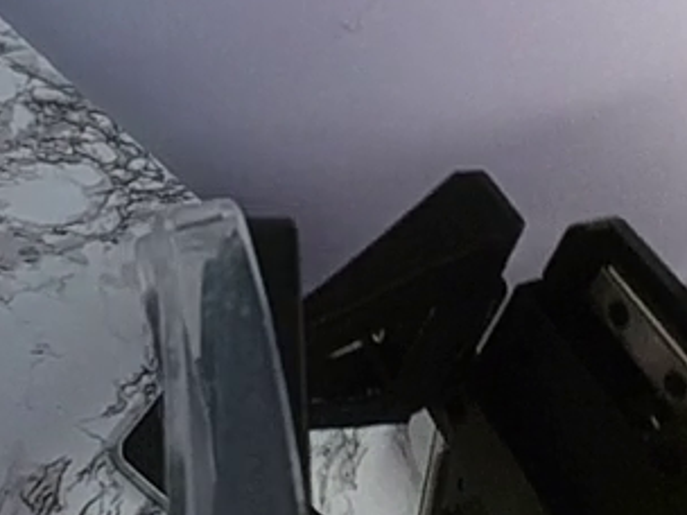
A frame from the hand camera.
Is it the spot at pixel (x=57, y=105) or the spot at pixel (x=114, y=477) that's closer to the camera?
spot at pixel (x=114, y=477)
Say which is nearer to the lens: the spot at pixel (x=394, y=136) or the spot at pixel (x=71, y=500).
spot at pixel (x=71, y=500)
How far back from the lens is the spot at pixel (x=661, y=10) (cm)?
56.7
